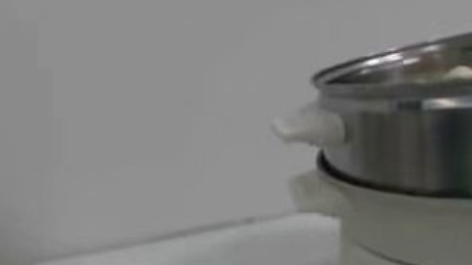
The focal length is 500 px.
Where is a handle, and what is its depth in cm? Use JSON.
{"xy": [314, 125], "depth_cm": 37.4}
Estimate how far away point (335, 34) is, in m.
0.666
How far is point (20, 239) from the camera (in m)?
0.766
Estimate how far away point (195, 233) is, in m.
0.750
